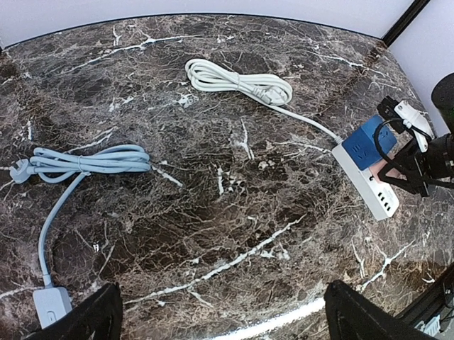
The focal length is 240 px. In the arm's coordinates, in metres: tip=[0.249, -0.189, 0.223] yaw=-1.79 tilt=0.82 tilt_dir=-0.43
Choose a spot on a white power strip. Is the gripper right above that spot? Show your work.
White power strip: pixel (379, 196)
Spot straight below the gripper: (189, 275)
Gap right in the picture ~ 0.309 m
Gap up in the picture ~ 0.103 m
Picture right, in the arm's axes = (cos(yaw), sin(yaw)) = (cos(-1.79), sin(-1.79)) = (-0.217, -0.976)
Picture up, in the arm's axes = (-sin(yaw), cos(yaw)) = (0.976, -0.217)
Move = gap right * picture right + gap up * picture up = 0.309 * (-0.217, -0.976) + 0.103 * (0.976, -0.217) = (0.033, -0.324) m
Target = tip + move = (0.249, -0.189) + (0.033, -0.324) = (0.282, -0.513) m
Distance to move = sqrt(0.033**2 + (-0.324)**2) = 0.326 m
Lined up (within 0.02 m)? 0.326 >= 0.02, so no
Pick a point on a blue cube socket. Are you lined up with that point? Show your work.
Blue cube socket: pixel (360, 145)
Spot straight below the gripper: (189, 275)
Gap right in the picture ~ 0.248 m
Gap up in the picture ~ 0.174 m
Picture right, in the arm's axes = (cos(yaw), sin(yaw)) = (cos(-1.79), sin(-1.79)) = (-0.217, -0.976)
Picture up, in the arm's axes = (-sin(yaw), cos(yaw)) = (0.976, -0.217)
Move = gap right * picture right + gap up * picture up = 0.248 * (-0.217, -0.976) + 0.174 * (0.976, -0.217) = (0.116, -0.280) m
Target = tip + move = (0.249, -0.189) + (0.116, -0.280) = (0.365, -0.469) m
Distance to move = sqrt(0.116**2 + (-0.280)**2) = 0.303 m
Lined up (within 0.02 m)? 0.303 >= 0.02, so no
